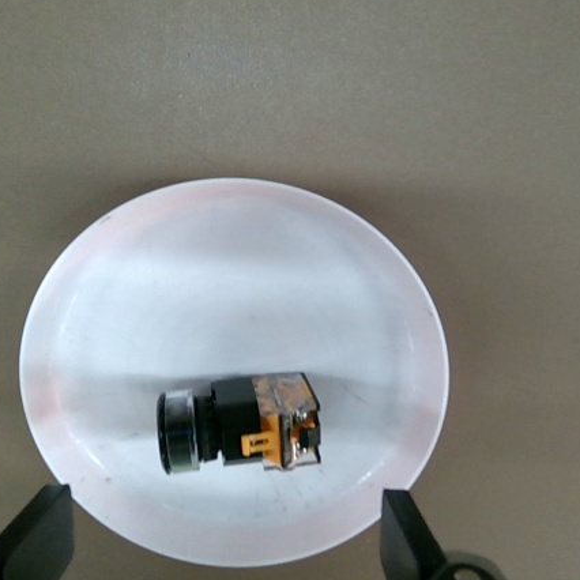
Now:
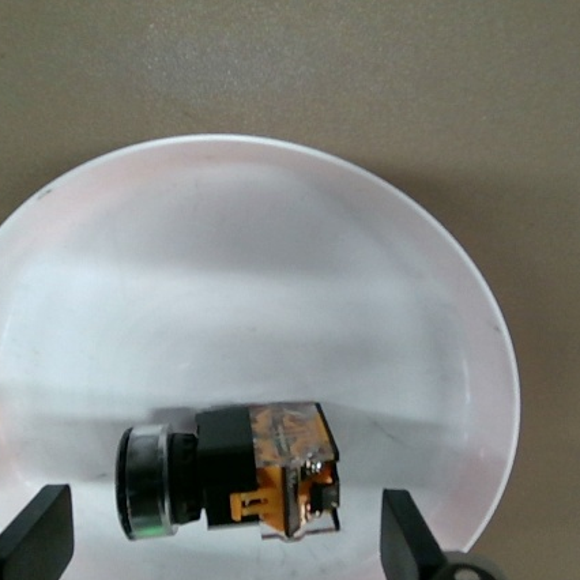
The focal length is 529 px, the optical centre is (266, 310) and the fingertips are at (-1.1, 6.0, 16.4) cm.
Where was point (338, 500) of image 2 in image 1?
[319, 439]
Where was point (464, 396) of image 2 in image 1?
[410, 366]
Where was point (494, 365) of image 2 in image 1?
[431, 342]
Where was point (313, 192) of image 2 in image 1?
[299, 217]
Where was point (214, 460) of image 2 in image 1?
[229, 411]
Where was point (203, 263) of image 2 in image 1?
[216, 269]
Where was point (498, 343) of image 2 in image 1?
[433, 326]
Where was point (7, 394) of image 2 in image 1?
[63, 371]
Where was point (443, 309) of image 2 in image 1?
[393, 301]
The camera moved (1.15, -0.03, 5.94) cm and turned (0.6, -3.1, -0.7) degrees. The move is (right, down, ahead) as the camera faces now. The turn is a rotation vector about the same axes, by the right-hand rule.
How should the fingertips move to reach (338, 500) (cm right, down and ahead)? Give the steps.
In image 1: (319, 439)
Lens distortion: small
Corrected for the turn = (319, 439) rotated by (-0.6, 3.1, 0.7) degrees = (347, 447)
Parallax in y = 447 - 500 = -53 px
Pixels from centre = 447 - 310 = 137 px
Depth = (focal length * move down - pixels from centre * move ahead) / parallax = (529 * (-0.03) - 137 * 5.94) / (-53) = (-15.87 - 813.78) / (-53) = -829.65 / (-53) = 15.7 cm
Right of the camera = (x - centre x) * depth / focal length = (338 - 266) * 15.7 / 529 = 2.1 cm
Down from the camera = (y - centre y) * depth / focal length = (500 - 310) * 15.7 / 529 = 5.6 cm
From the fingertips = (right, down, depth) - fingertips = (2.1, 5.6, 15.7) - (-1.1, 6.0, 16.4) = (3.2, -0.4, -0.7) cm
Between the fingers? maybe
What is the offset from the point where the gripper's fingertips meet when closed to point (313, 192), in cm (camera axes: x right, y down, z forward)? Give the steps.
In image 1: (299, 217)
Lens distortion: small
Corrected for the turn = (299, 217) rotated by (-0.6, 3.1, 0.7) degrees = (329, 223)
Parallax in y = 223 - 192 = 31 px
Pixels from centre = 223 - 310 = -87 px
Depth = (focal length * move down - pixels from centre * move ahead) / parallax = (529 * (-0.03) - (-87) * 5.94) / 31 = (-15.87 - (-516.78)) / 31 = 500.91 / 31 = 16.2 cm
Right of the camera = (x - centre x) * depth / focal length = (313 - 266) * 16.2 / 529 = 1.4 cm
Down from the camera = (y - centre y) * depth / focal length = (192 - 310) * 16.2 / 529 = -3.6 cm
From the fingertips = (right, down, depth) - fingertips = (1.4, -3.6, 16.2) - (-1.1, 6.0, 16.4) = (2.5, -9.6, -0.2) cm
Between the fingers? no
